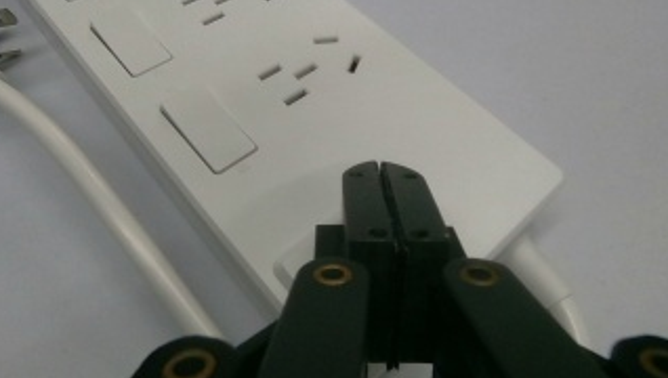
**Question:** Estimate the distance from the camera to the point at (561, 162).
(A) 16.0 centimetres
(B) 10.4 centimetres
**Answer:** A

**Question:** How far is the point at (15, 127) from me, looking through this camera?
(A) 4.8 centimetres
(B) 8.6 centimetres
(C) 2.7 centimetres
(D) 15.2 centimetres
**Answer:** D

**Question:** Would you say the point at (129, 99) or the point at (629, 194) is farther from the camera?
(A) the point at (129, 99)
(B) the point at (629, 194)
**Answer:** B

**Question:** Which is closer: the point at (498, 282), the point at (93, 286)?
(A) the point at (498, 282)
(B) the point at (93, 286)
**Answer:** A

